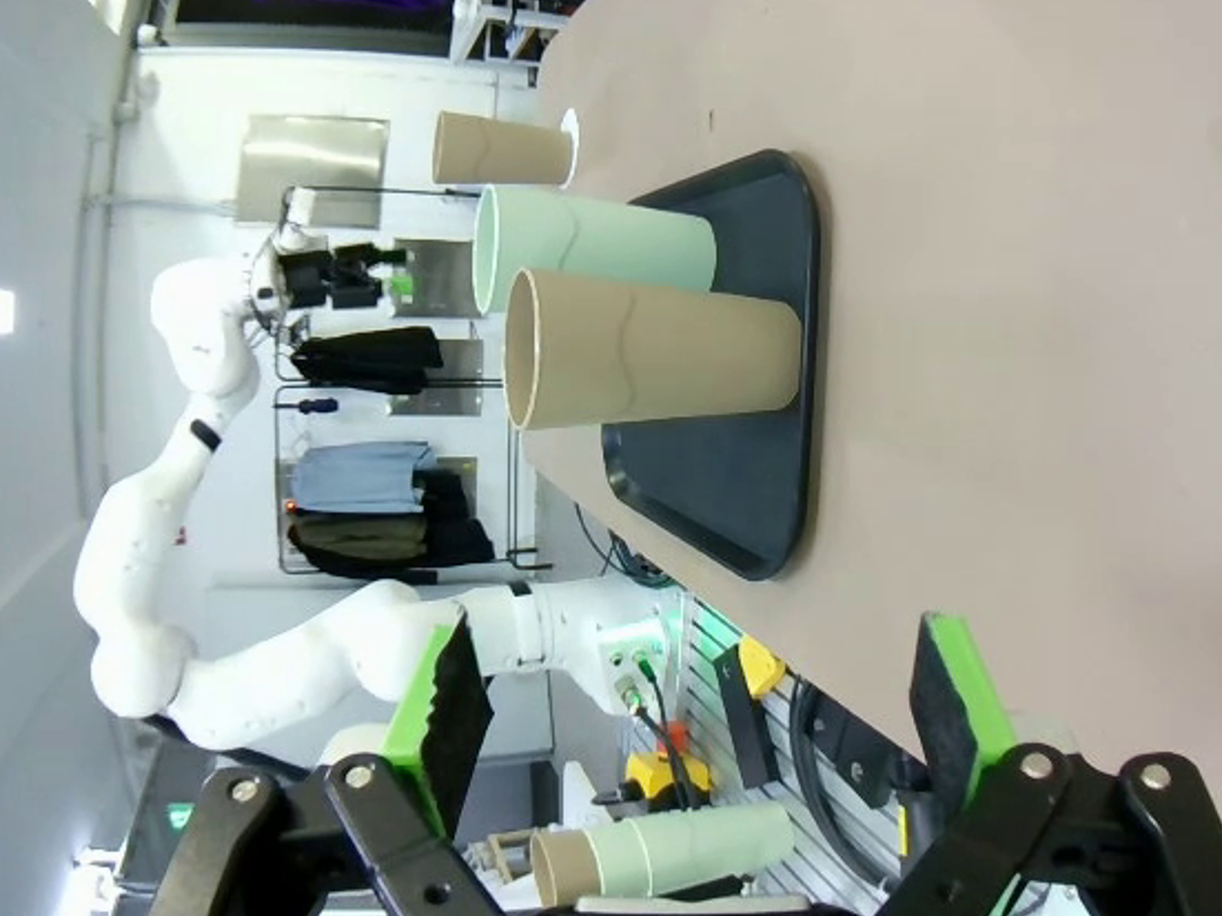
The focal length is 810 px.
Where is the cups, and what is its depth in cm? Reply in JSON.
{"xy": [644, 349], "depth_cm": 40.4}
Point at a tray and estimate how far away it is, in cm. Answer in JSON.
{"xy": [732, 480], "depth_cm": 53.0}
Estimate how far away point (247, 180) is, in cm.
365.0
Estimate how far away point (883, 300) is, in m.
0.392
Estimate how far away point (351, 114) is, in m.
3.821
